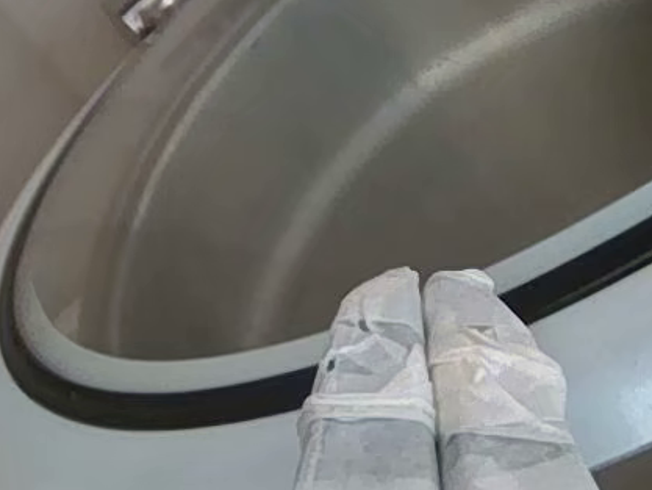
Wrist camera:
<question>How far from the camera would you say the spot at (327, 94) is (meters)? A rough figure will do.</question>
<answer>Maybe 0.41 m.</answer>
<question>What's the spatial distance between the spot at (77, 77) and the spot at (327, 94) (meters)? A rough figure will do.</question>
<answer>0.13 m</answer>
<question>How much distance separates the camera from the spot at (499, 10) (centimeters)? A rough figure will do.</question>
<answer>Depth: 42 cm.</answer>
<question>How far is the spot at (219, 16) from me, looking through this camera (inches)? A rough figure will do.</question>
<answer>Roughly 16 in from the viewpoint.</answer>
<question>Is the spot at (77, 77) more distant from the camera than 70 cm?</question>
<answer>no</answer>
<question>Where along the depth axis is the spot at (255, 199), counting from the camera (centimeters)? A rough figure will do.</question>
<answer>It's about 40 cm away.</answer>
